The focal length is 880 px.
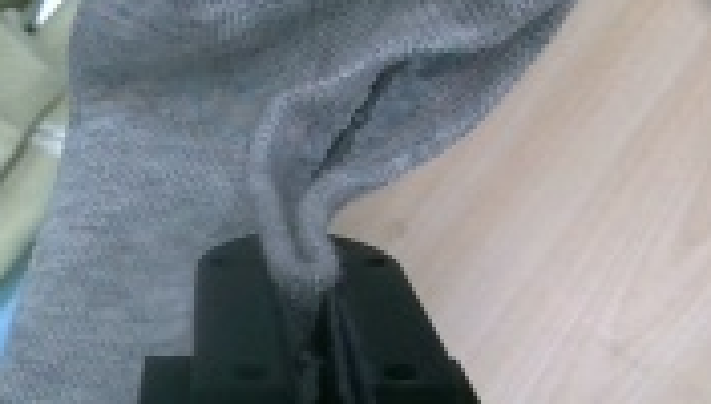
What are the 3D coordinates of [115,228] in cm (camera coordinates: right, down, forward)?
(-4.0, 0.4, 14.0)

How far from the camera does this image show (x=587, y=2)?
0.301 metres

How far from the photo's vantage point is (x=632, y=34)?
30.7cm

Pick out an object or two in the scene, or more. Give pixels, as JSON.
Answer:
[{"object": "grey sock", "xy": [300, 30]}]

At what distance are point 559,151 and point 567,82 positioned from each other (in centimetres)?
2.2

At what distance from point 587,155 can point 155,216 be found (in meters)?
0.189

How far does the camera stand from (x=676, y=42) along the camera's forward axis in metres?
0.312

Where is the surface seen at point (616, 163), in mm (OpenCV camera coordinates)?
(82, -12, 301)

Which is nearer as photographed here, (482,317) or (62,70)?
(62,70)

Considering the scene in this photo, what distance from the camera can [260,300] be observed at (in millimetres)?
96

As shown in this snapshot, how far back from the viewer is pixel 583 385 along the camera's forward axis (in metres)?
0.289

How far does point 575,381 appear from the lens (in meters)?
0.288

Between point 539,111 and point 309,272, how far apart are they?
0.647 ft

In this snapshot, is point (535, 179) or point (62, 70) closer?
point (62, 70)

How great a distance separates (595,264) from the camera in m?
0.295

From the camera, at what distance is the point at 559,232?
29.2cm

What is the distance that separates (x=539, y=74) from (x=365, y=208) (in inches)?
2.86
